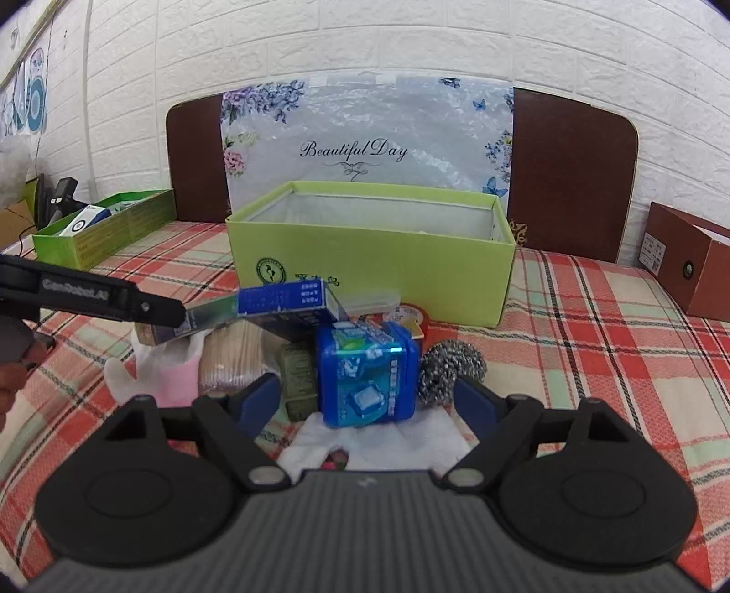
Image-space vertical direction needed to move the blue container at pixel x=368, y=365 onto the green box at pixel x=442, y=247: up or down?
up

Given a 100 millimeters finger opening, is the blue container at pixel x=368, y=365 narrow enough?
yes

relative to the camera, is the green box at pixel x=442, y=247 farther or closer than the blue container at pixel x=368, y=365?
farther

